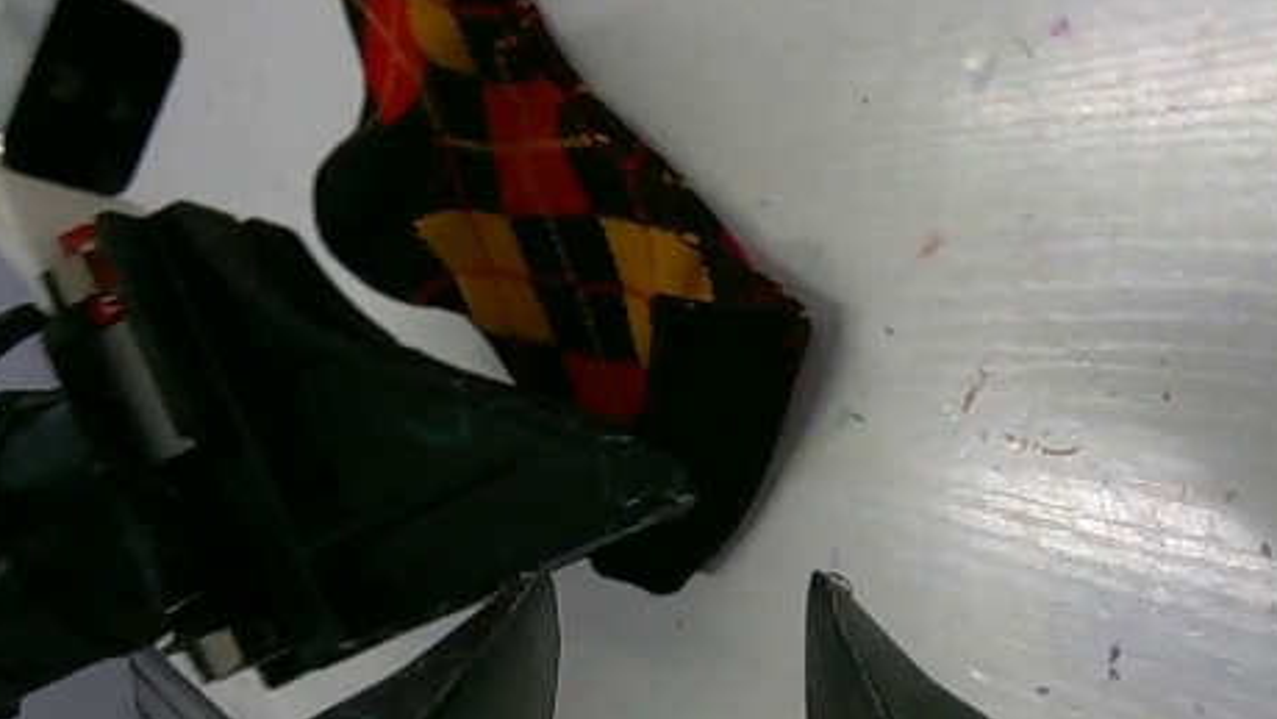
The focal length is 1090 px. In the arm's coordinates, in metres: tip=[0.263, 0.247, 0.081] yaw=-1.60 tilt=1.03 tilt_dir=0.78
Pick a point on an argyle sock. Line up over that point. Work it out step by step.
Argyle sock: pixel (492, 195)
Going straight down, the gripper lands at: (999, 516)
Offset right in the picture ~ -0.145 m
Offset up in the picture ~ 0.057 m
Picture right, in the arm's axes = (cos(yaw), sin(yaw)) = (cos(-1.60), sin(-1.60)) = (-0.029, -1.000)
Picture up, in the arm's axes = (-sin(yaw), cos(yaw)) = (1.000, -0.029)
Move = offset right * picture right + offset up * picture up = -0.145 * (-0.029, -1.000) + 0.057 * (1.000, -0.029) = (0.061, 0.143) m
Goal = tip + move = (0.263, 0.247) + (0.061, 0.143) = (0.324, 0.390) m
Length of the move = sqrt(0.061**2 + 0.143**2) = 0.155 m
Lined up before moving (within 0.02 m)? 0.155 >= 0.02, so no
